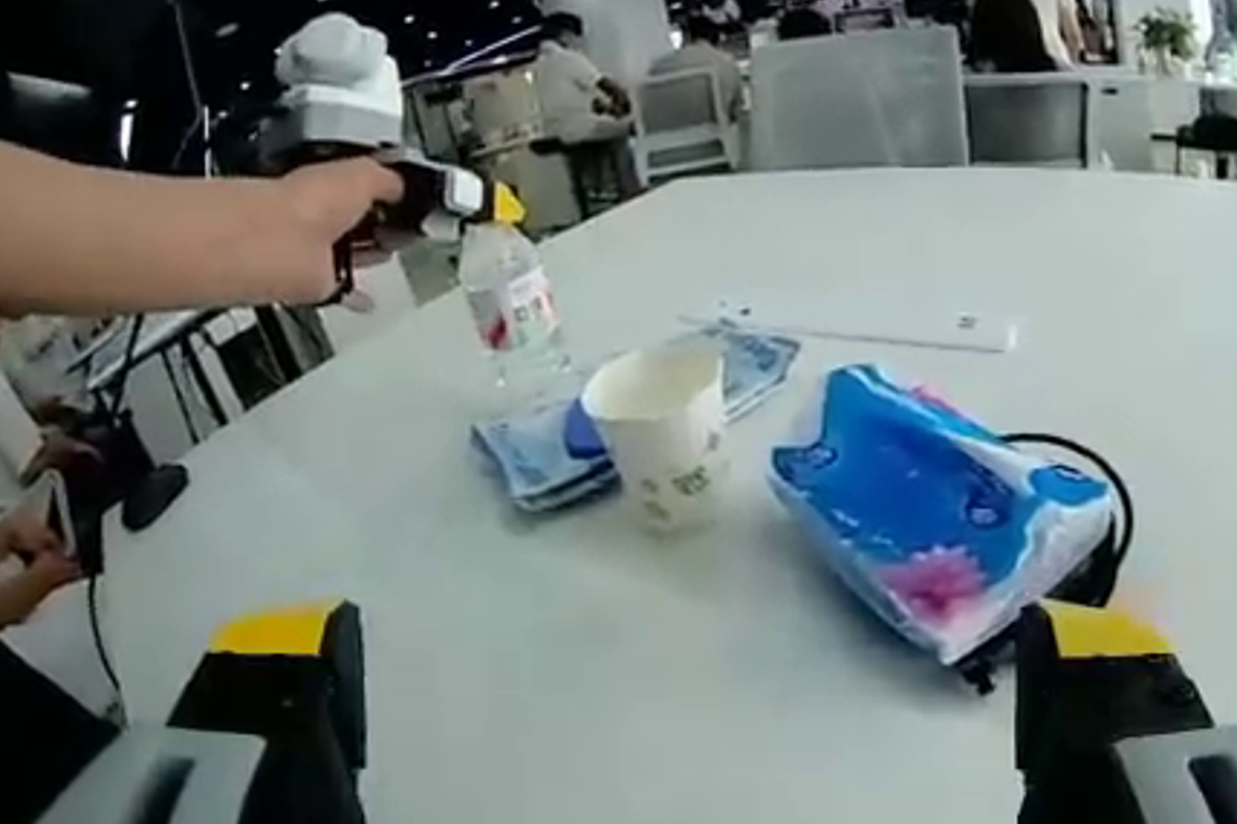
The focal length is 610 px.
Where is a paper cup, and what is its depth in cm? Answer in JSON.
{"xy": [671, 487], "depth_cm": 30.4}
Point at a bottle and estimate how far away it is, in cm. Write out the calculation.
Pixel: (498, 264)
Opposite edges: (478, 325), (549, 300)
Size in the image = √((549 − 478)² + (325 − 300)²) = 75 px
Actual size ≈ 5.6 cm
Distance = focal length × actual size / size in the image = 610 × 5.6 / 75 = 45.5 cm
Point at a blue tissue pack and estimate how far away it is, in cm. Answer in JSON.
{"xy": [949, 524], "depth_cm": 21.5}
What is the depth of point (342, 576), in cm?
33.8
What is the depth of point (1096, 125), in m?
1.32
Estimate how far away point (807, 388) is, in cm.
43.3
